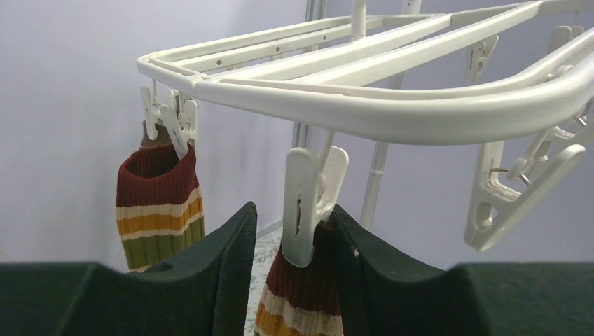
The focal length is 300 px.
Give me the range from the camera to the striped sock at pixel column 308, row 294. (Unit: millimetres)
About 125 mm

how much do we shift the wrist sideways to center the fingers on the striped sock at pixel column 308, row 294
(Unit: millimetres)
Right 6 mm

